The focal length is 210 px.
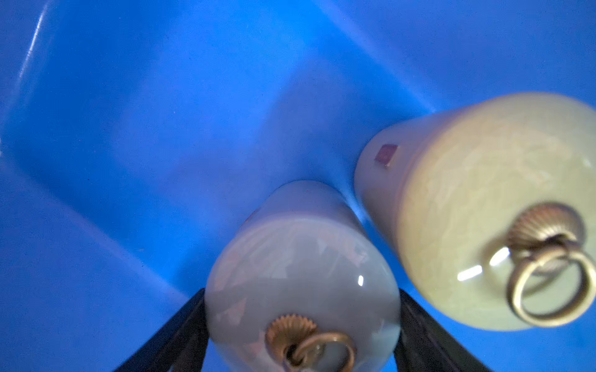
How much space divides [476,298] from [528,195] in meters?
0.036

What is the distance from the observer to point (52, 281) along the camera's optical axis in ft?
0.460

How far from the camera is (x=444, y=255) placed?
2.77 inches

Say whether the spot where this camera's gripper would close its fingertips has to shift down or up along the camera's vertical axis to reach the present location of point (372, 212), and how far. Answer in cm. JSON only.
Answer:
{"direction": "up", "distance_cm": 3.5}

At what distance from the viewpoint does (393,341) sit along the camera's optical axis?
0.080m

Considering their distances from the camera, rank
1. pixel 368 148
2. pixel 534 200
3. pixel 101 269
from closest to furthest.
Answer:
pixel 534 200 < pixel 368 148 < pixel 101 269

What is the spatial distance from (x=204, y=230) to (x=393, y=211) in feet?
0.496

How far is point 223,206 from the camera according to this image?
170 millimetres

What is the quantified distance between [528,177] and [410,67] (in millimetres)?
108

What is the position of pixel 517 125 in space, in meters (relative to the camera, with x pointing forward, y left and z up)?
(0.064, -0.067, 0.017)

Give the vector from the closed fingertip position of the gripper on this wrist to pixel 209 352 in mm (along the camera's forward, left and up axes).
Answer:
(59, 66, -68)

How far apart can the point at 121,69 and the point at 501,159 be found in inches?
8.88

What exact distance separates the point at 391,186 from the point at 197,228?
6.13 inches

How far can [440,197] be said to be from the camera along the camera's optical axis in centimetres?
6.8

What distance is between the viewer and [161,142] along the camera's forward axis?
0.163 meters

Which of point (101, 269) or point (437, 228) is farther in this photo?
point (101, 269)

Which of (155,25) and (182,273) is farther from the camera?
(182,273)

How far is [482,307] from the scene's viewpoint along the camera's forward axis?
0.074 m

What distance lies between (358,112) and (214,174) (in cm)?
11.8

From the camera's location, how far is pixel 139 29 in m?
0.148

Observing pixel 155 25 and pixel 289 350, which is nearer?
pixel 289 350

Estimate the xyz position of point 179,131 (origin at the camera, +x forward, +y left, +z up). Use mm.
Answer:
(161, 92, 37)

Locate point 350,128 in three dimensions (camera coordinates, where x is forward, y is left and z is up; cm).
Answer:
(15.3, -3.8, 3.8)

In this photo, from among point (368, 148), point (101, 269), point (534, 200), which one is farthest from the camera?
point (101, 269)

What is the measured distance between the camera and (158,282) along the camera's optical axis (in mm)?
181

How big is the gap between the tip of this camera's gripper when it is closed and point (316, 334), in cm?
2.4

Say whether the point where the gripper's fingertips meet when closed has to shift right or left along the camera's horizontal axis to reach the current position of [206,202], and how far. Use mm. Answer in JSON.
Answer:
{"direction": "left", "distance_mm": 75}
